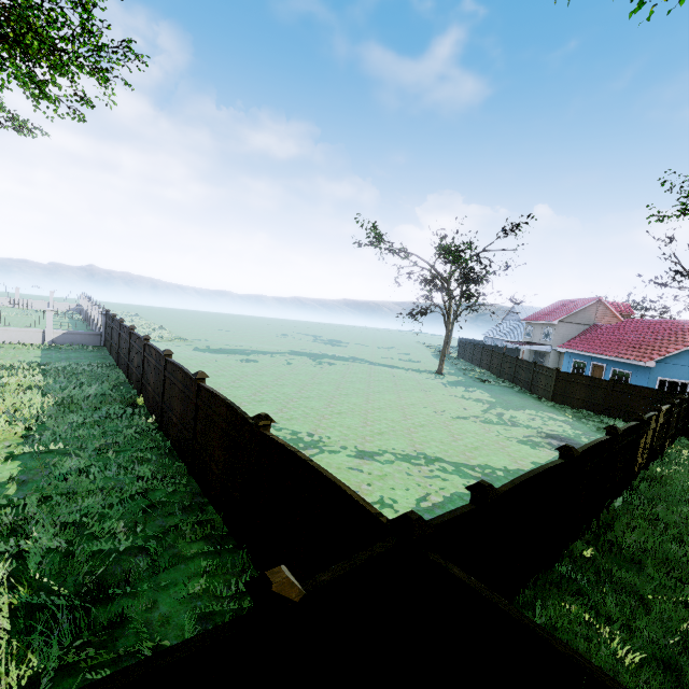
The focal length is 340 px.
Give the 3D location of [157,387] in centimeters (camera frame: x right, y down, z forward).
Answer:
(-621, 141, 1146)

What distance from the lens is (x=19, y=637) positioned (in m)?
4.10

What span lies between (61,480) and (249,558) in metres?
4.83

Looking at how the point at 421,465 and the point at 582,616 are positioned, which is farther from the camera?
the point at 421,465

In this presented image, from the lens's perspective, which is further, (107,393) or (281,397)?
(281,397)

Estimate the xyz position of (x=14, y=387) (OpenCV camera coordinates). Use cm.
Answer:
(-1211, 156, 1264)

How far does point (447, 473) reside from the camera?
34.4 ft

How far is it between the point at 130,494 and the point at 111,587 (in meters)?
2.71

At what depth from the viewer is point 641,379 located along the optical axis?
73.6 feet

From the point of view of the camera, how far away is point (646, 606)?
589 centimetres

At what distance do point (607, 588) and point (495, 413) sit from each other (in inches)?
515

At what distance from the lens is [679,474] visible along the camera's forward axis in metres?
12.4

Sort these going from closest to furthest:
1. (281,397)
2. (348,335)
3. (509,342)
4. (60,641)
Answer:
(60,641) → (281,397) → (509,342) → (348,335)

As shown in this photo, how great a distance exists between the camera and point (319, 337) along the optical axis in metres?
55.6

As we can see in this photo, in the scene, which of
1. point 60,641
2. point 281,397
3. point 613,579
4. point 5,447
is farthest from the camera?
point 281,397

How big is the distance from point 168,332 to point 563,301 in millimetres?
47636

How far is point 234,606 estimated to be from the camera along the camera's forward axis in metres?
4.99

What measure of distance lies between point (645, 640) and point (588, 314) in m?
41.5

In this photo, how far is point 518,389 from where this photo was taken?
27.7m

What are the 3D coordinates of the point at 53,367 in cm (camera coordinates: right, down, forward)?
(-1375, 109, 1627)

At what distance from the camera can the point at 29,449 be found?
861 cm

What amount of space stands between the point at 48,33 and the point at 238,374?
64.5ft

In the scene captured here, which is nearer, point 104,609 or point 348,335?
point 104,609
